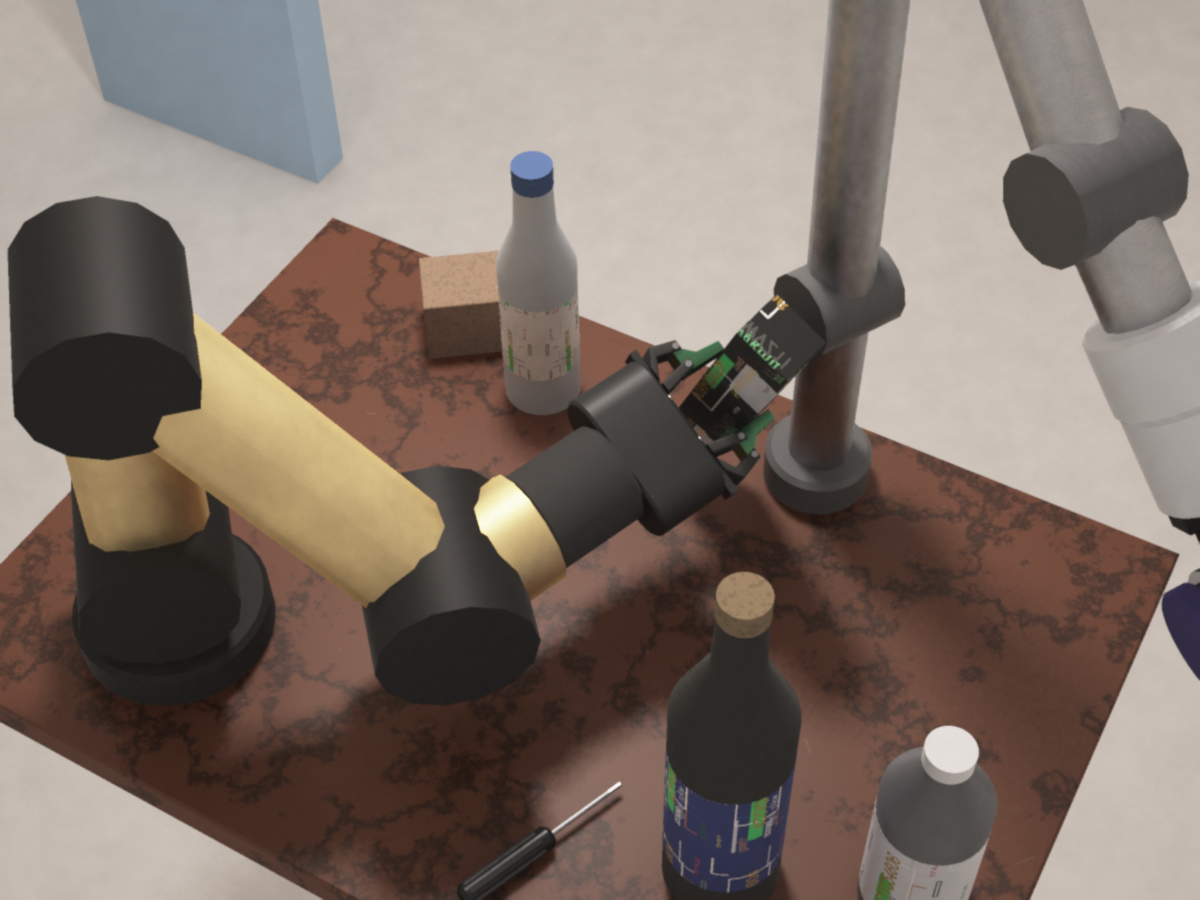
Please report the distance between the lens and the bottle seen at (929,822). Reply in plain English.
That's 100.4 centimeters.
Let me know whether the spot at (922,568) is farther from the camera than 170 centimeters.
no
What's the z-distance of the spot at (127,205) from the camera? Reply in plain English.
Looks like 103.8 centimeters.
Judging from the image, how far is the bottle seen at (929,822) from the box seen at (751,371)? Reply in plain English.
The distance is about 30.8 centimeters.
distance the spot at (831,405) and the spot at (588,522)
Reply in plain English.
It comes to 22.1 centimeters.
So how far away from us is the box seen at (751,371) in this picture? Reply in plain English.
Looks like 113.9 centimeters.
